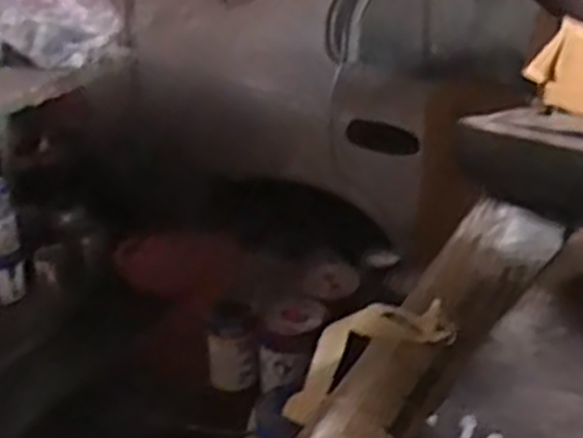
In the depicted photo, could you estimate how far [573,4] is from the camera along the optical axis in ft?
3.087

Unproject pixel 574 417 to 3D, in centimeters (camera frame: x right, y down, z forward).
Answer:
(13.4, 9.4, 38.2)

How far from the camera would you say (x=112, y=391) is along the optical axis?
1310 millimetres

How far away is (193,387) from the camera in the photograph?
4.194 ft

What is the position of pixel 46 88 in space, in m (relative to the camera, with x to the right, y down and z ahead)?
(-0.581, -0.320, 2.116)

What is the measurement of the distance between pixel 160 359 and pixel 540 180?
0.770 metres

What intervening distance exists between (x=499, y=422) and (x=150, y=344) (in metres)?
1.049

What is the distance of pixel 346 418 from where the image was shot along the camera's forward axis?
19.24 inches

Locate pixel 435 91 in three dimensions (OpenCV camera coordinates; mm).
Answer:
(393, -347, 2203)

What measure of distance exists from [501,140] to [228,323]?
2.188ft

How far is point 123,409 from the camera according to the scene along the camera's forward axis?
1.271 m

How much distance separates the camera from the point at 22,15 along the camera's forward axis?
2.148m

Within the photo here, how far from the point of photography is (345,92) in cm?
226.8

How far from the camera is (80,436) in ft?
4.114

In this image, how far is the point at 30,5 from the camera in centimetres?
215.1
